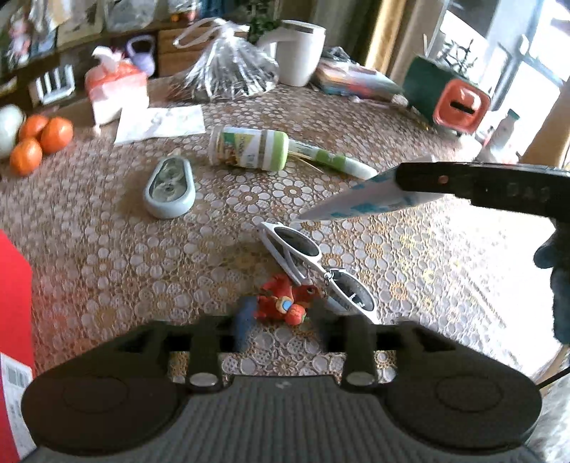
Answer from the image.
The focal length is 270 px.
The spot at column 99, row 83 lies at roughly 27 cm from the camera.
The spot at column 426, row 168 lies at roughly 12 cm from the camera.
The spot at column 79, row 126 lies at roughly 31 cm from the camera.
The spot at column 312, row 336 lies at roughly 19 cm from the camera.
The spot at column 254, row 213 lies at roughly 25 cm from the camera.
